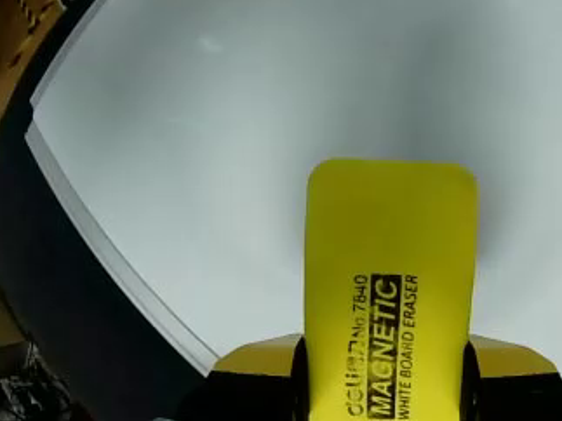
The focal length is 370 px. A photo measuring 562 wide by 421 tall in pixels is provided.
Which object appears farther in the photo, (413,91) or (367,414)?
(413,91)

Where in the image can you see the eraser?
(388, 298)

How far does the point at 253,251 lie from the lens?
190mm

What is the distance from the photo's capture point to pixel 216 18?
0.206 m

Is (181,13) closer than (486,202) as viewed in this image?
No

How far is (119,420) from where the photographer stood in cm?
22.0

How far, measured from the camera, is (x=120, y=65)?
0.227 meters

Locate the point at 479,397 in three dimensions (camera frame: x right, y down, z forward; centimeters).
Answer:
(4.1, 4.4, 6.7)

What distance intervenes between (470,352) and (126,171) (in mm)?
209

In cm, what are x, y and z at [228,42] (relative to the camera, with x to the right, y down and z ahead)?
(-3.6, -9.7, 20.2)

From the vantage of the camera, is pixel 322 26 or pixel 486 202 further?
pixel 322 26

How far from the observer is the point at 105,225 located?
0.222 metres

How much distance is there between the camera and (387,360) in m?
0.089

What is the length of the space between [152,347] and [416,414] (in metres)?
0.173

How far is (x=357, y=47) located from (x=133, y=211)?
0.161m

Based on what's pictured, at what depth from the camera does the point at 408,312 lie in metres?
0.089

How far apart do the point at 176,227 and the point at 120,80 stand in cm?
11.0

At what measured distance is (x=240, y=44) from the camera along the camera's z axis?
19.9 centimetres
